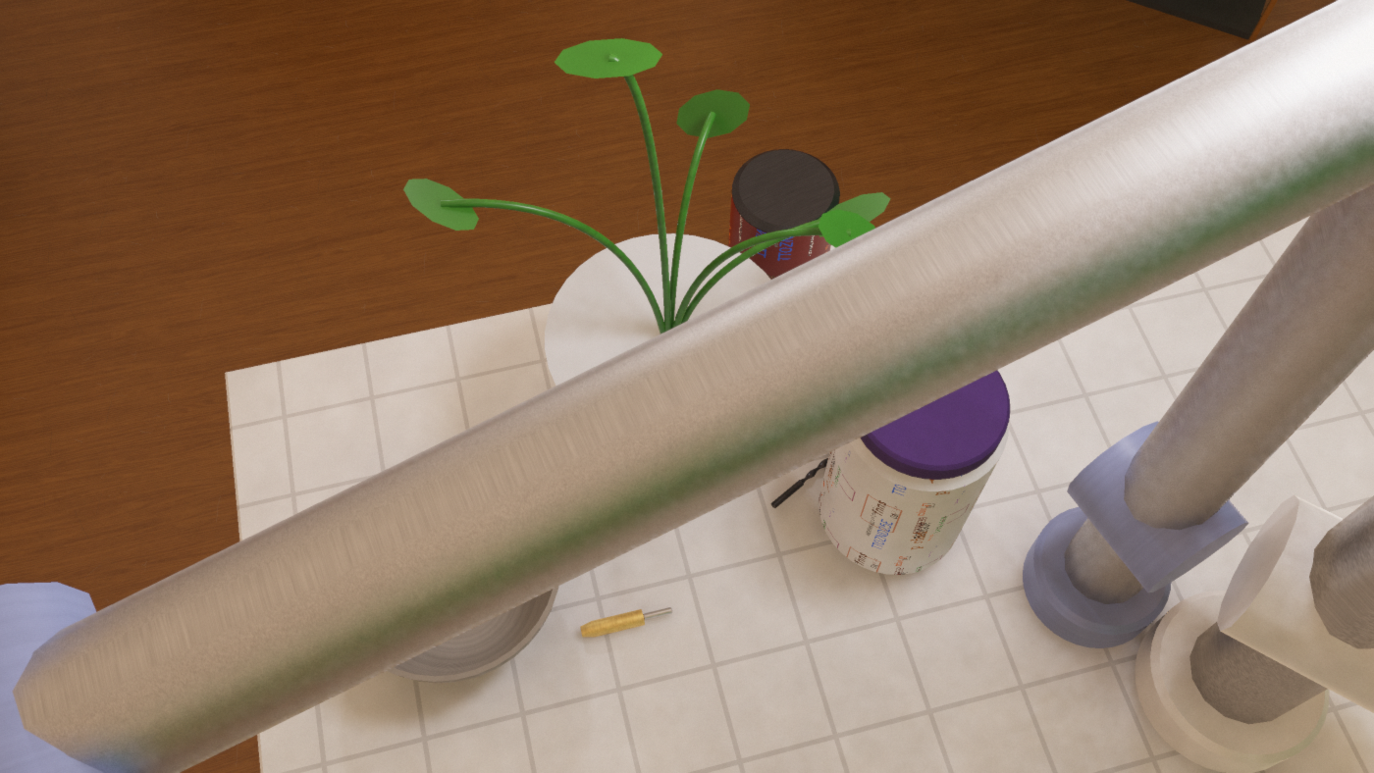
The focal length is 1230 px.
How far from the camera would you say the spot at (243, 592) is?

11.9in

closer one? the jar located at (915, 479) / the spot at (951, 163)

the jar located at (915, 479)

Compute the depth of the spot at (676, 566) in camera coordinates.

29.8in

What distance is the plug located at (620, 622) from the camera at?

28.8in

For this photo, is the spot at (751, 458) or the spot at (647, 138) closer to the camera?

the spot at (751, 458)

